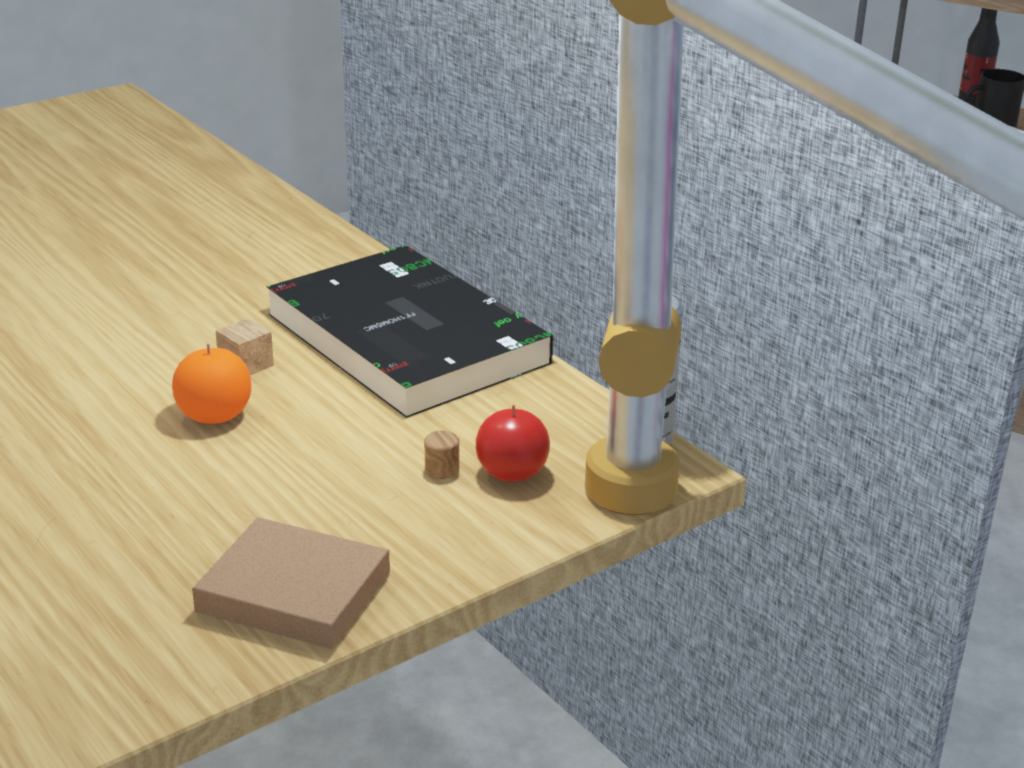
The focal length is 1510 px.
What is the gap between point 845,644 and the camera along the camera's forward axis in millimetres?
1742

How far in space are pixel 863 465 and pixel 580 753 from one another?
0.81 metres

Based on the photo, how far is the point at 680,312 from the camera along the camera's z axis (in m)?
1.23

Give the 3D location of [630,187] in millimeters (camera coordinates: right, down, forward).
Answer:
(85, -141, 1084)

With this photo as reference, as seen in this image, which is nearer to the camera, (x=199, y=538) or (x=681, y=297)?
(x=199, y=538)

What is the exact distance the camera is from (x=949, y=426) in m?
1.52

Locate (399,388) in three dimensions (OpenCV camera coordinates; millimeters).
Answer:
(-99, 4, 1326)

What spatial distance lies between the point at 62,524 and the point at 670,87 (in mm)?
575

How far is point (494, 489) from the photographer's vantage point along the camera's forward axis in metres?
1.24

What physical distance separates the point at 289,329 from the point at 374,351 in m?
0.14

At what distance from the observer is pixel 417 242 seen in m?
2.26

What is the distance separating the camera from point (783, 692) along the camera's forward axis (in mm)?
1862

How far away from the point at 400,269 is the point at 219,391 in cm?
29.7

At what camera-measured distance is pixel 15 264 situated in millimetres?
1579

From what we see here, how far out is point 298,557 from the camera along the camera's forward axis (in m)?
1.11

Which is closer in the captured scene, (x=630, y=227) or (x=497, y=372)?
(x=630, y=227)

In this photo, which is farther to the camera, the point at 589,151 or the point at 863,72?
the point at 589,151
